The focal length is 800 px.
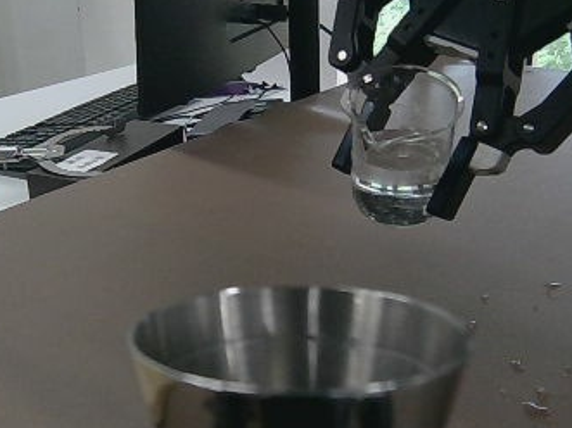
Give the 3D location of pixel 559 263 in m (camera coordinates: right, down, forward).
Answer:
(0.203, 0.036, 0.618)

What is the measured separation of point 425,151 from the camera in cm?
35.7

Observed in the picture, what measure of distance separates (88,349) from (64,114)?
85.3 cm

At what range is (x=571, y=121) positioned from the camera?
1.141 feet

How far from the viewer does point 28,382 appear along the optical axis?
1.546ft

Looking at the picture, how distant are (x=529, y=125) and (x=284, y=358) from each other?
0.704ft

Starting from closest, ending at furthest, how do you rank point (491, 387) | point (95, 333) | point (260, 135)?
1. point (491, 387)
2. point (95, 333)
3. point (260, 135)

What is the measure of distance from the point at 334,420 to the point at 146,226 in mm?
558

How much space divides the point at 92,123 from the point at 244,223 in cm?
59.2

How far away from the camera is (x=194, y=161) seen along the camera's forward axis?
0.837 meters

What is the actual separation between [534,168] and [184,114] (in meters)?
0.545

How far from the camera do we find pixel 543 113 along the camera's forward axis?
1.154 feet

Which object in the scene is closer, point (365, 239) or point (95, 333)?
point (95, 333)

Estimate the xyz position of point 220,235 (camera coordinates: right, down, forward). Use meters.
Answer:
(-0.055, 0.018, 0.664)

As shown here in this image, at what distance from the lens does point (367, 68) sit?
0.365 metres

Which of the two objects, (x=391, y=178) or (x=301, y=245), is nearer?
(x=391, y=178)

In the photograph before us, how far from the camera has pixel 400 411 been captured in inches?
5.97

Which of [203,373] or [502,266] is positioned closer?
[203,373]

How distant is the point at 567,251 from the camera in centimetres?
63.7

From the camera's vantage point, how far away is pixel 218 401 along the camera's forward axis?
0.454 feet

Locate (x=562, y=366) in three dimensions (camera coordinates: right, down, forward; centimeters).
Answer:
(16.3, 9.1, 49.3)

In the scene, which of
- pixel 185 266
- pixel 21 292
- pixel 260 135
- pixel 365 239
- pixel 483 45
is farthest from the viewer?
pixel 260 135

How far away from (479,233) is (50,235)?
35.4 cm
